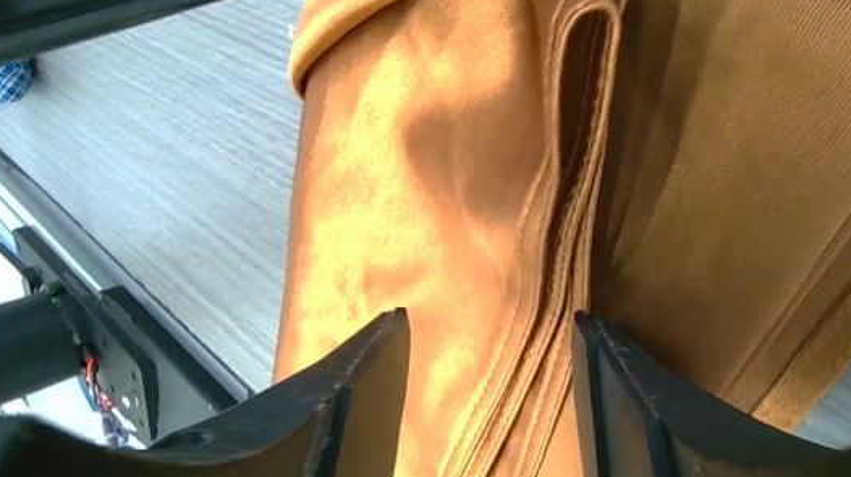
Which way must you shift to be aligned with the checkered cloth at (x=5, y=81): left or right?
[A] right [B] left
B

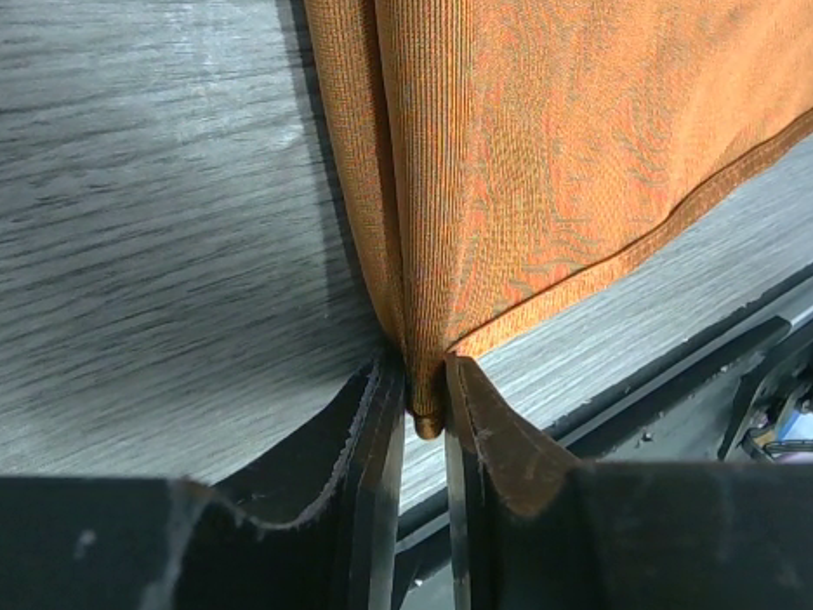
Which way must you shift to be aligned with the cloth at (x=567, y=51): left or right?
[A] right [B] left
A

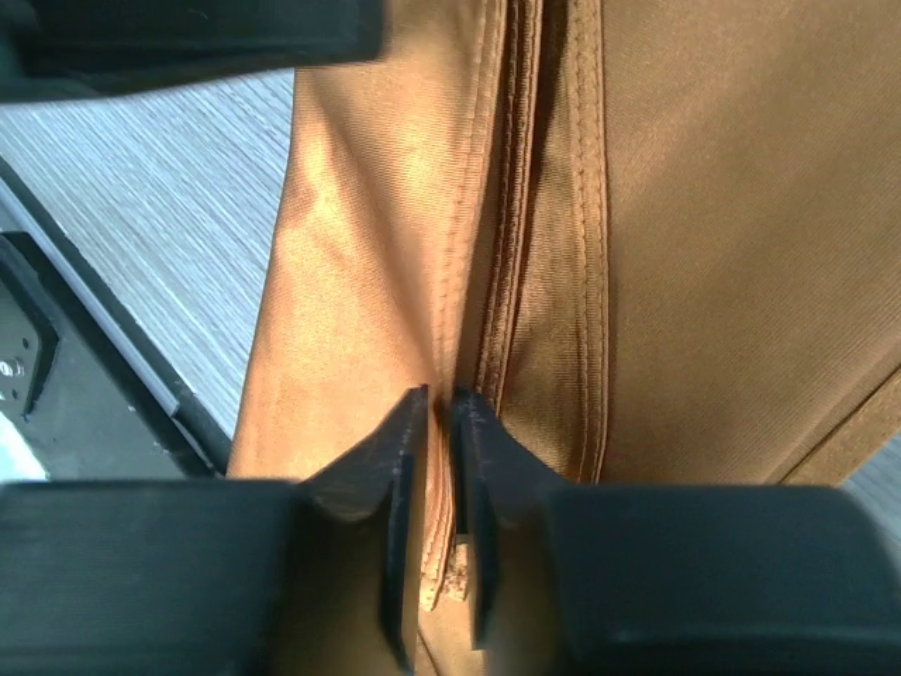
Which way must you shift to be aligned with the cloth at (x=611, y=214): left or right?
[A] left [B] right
B

